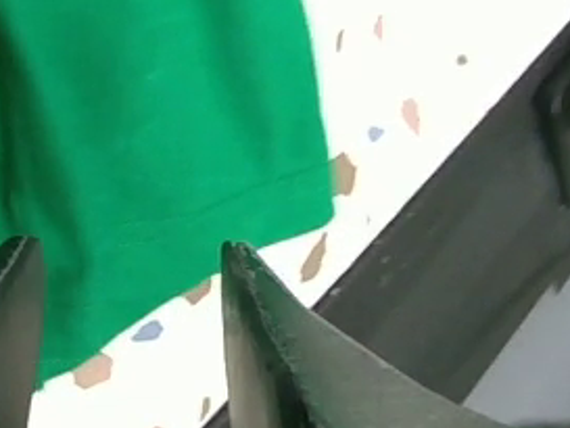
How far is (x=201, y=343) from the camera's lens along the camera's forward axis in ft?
0.851

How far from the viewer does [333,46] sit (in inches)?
10.49

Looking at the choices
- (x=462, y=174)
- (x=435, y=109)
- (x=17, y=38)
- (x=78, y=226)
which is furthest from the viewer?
(x=462, y=174)

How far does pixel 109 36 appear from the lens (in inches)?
7.63

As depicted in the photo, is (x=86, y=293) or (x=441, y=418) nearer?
(x=441, y=418)

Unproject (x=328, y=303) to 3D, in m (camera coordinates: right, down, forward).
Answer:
(0.015, 0.031, 0.300)

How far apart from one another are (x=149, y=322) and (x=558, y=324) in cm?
27.1

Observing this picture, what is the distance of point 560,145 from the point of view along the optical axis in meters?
0.379

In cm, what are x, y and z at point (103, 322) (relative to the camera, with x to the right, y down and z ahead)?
(-5.0, 2.9, 22.2)

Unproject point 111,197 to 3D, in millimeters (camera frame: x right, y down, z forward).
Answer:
(-45, -4, 209)

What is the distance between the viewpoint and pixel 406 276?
1.087ft

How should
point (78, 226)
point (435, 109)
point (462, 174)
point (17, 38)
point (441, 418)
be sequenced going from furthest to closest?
1. point (462, 174)
2. point (435, 109)
3. point (78, 226)
4. point (17, 38)
5. point (441, 418)

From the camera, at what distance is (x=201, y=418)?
27.0 centimetres

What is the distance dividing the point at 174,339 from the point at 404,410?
177 mm

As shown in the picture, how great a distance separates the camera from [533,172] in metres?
0.385

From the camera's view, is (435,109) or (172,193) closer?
(172,193)

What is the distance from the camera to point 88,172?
201mm

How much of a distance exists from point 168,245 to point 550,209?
236 millimetres

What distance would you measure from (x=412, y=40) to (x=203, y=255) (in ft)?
0.387

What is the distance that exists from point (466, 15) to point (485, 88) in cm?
3.6

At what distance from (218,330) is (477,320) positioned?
6.12 inches

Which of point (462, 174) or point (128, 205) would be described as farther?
point (462, 174)

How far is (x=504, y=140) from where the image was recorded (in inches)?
14.25
